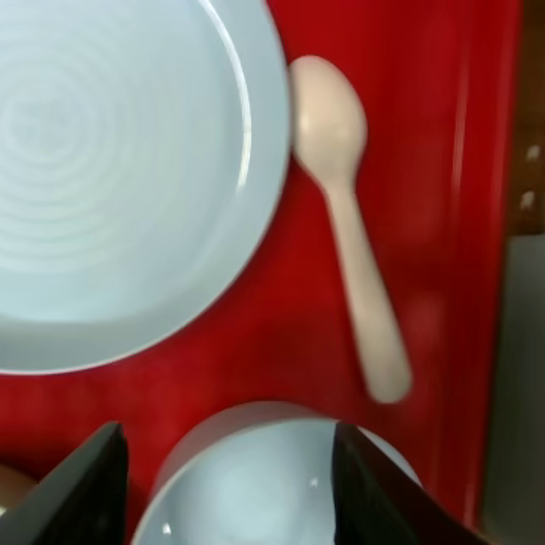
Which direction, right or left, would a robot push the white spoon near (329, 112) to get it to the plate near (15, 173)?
left
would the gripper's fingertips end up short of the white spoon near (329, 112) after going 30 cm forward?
no
